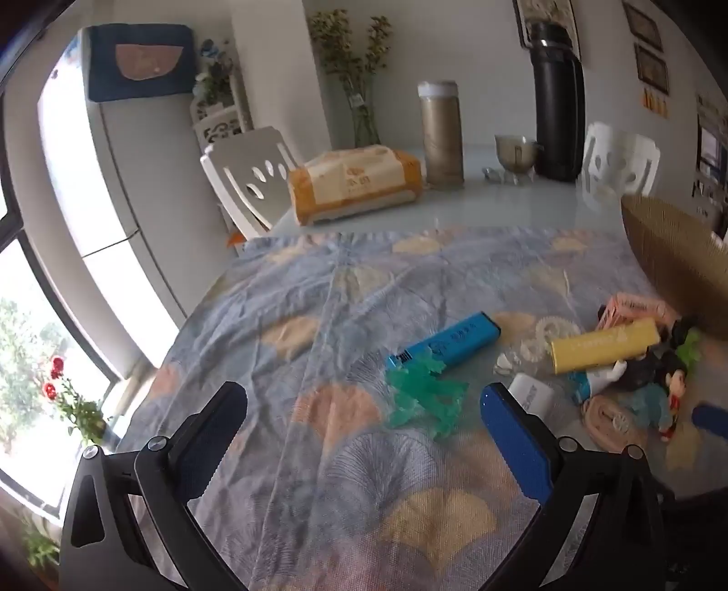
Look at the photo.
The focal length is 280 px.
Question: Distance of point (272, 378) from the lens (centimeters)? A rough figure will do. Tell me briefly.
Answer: The z-distance from the camera to point (272, 378) is 19 cm.

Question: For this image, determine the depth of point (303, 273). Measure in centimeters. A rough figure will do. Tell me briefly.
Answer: The z-distance from the camera to point (303, 273) is 29 cm.

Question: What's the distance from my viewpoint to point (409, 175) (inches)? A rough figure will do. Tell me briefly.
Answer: Looking through the camera, point (409, 175) is about 15 in away.

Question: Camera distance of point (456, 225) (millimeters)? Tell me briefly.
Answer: The distance from the camera to point (456, 225) is 328 mm.

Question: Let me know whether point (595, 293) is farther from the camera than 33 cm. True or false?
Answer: False.

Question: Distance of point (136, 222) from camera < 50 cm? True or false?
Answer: False.

